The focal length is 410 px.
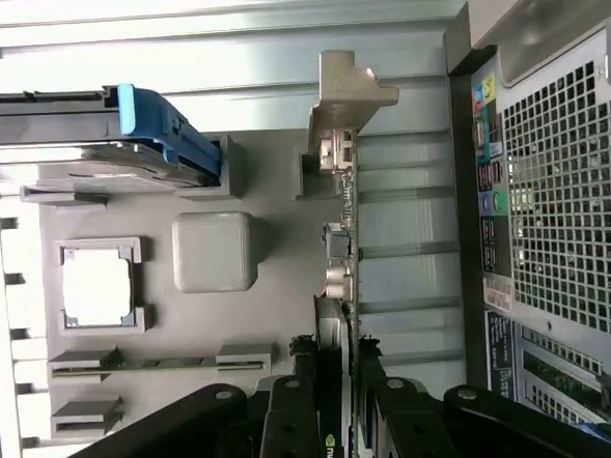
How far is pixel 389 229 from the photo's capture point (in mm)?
292

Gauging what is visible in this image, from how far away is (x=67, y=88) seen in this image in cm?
29.5

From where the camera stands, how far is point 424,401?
0.098 meters

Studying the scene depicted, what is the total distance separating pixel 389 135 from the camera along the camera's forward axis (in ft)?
0.953

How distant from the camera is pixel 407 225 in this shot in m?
0.291

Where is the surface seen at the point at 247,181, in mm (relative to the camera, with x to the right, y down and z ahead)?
(-40, -33, 287)

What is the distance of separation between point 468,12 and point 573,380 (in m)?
0.210

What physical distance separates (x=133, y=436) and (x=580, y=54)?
0.686 ft

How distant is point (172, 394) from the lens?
28.4cm

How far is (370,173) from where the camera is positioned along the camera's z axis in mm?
292

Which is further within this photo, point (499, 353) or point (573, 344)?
point (499, 353)

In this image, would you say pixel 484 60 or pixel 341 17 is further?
pixel 341 17

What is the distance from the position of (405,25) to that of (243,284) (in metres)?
0.236

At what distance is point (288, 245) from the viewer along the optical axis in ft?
0.942

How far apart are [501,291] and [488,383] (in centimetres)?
7.3

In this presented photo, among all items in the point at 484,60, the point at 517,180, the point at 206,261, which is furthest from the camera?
the point at 484,60

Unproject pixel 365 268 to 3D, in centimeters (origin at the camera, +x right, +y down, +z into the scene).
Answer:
(4.3, 2.9, 29.3)
